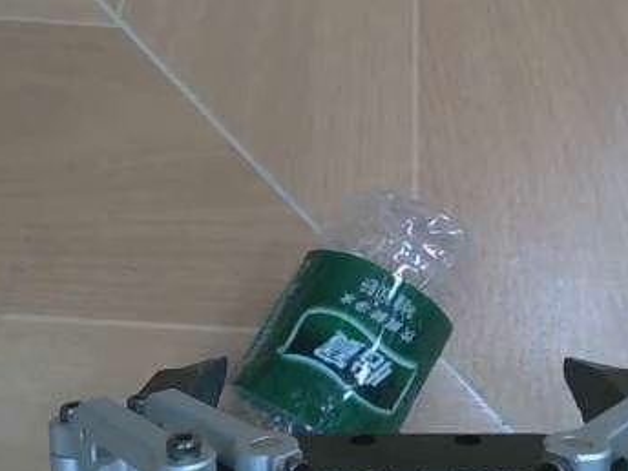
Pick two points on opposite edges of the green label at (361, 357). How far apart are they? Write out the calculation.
Physical size ≈ 5.4 cm
Edge pixels: (275, 311), (419, 389)
Size in the image = √((419 − 275)² + (389 − 311)²) = 164 px
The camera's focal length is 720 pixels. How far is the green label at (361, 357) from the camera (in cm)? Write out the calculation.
Distance = focal length × physical size ÷ size in the image = 720 × 5.4 ÷ 164 = 23.7 cm
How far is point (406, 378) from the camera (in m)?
0.230
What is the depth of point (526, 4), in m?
0.359
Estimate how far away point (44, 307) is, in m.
0.281
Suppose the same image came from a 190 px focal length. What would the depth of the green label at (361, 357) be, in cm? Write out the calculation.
Distance = focal length × physical size ÷ size in the image = 190 × 5.4 ÷ 164 = 6.3 cm
